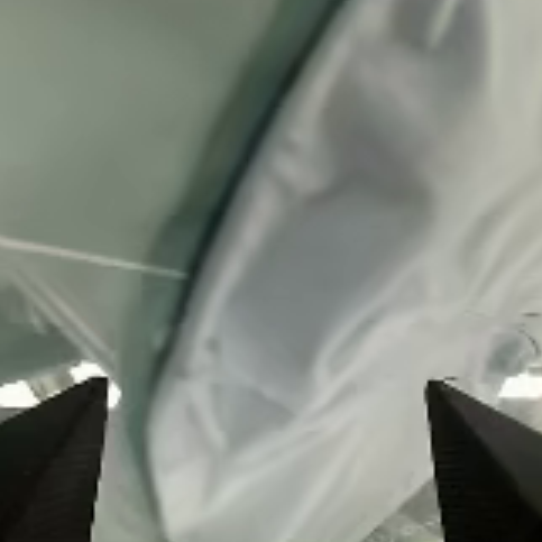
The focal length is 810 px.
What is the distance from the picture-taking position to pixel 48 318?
159 mm

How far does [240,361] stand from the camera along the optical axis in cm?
21.0

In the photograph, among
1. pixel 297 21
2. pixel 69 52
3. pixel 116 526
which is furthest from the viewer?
pixel 116 526

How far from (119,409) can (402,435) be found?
161mm

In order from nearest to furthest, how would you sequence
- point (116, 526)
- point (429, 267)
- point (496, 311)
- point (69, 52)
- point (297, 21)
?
1. point (69, 52)
2. point (297, 21)
3. point (116, 526)
4. point (429, 267)
5. point (496, 311)

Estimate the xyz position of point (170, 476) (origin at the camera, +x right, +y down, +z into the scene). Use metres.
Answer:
(-0.027, 0.055, 0.215)

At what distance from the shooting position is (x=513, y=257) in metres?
0.306

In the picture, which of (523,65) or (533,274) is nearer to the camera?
(523,65)

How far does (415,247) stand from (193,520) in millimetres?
105

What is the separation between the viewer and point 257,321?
20.6 cm

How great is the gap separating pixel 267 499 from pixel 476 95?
142 millimetres

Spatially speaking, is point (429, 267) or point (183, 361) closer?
point (183, 361)

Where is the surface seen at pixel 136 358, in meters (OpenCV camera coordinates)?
(-0.030, 0.020, 0.183)

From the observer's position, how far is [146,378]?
0.189 meters

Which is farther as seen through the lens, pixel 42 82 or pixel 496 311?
pixel 496 311

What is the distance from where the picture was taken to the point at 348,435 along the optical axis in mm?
282

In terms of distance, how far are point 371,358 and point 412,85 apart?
9.8 centimetres

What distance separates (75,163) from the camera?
0.145m

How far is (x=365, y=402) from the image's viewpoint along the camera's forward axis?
10.94 inches

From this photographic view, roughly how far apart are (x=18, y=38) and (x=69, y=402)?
0.057 meters

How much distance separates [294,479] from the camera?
26.9 cm

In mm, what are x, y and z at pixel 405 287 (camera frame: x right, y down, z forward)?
(43, 5, 256)
